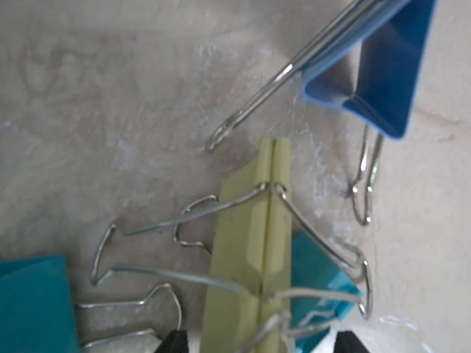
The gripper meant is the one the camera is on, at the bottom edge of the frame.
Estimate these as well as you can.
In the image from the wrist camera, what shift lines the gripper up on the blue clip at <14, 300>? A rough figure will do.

Go 7cm to the left and 2cm up.

